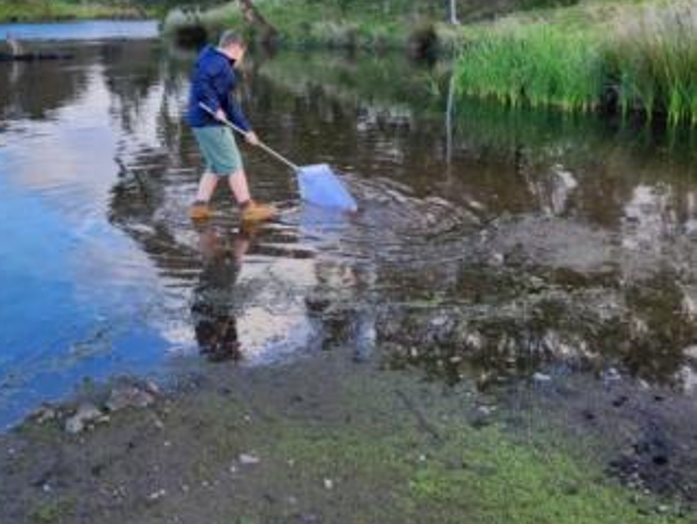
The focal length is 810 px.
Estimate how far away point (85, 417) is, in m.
4.762
